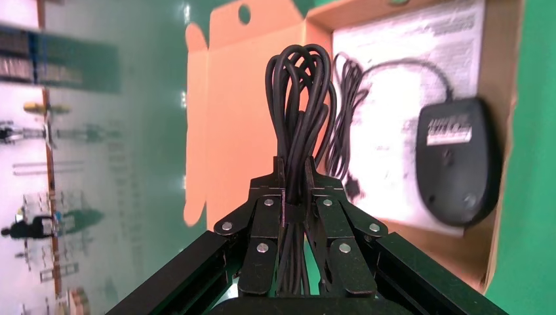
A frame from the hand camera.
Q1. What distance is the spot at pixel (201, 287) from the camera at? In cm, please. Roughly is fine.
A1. About 9 centimeters.

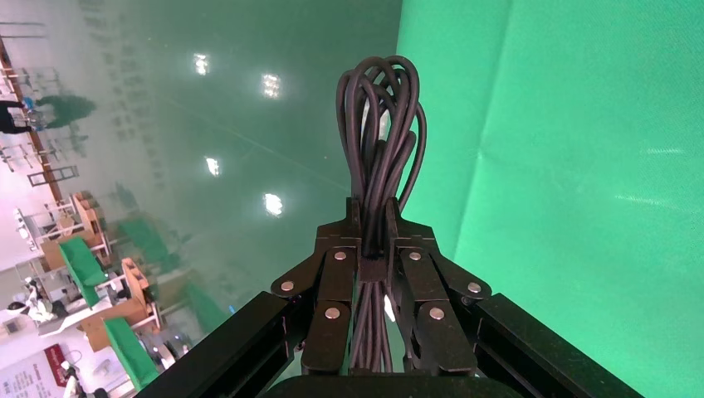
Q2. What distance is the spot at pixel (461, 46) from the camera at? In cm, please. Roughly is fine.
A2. About 33 centimeters.

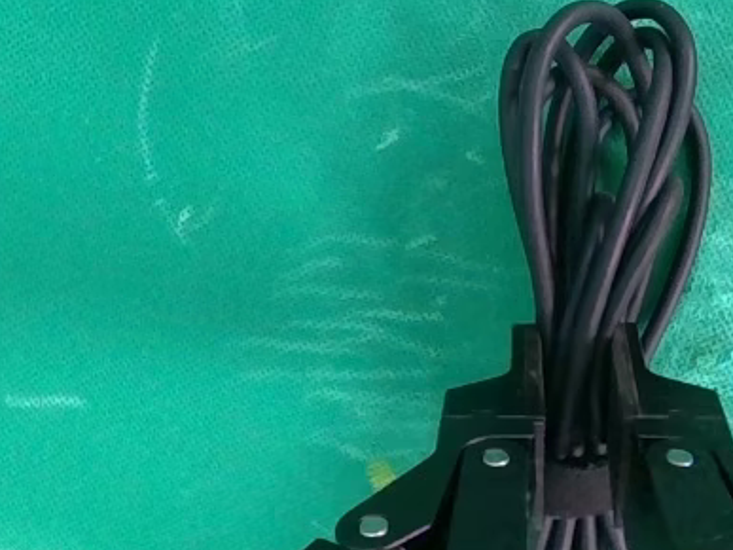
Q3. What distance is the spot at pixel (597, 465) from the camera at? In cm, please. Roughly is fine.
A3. About 15 centimeters.

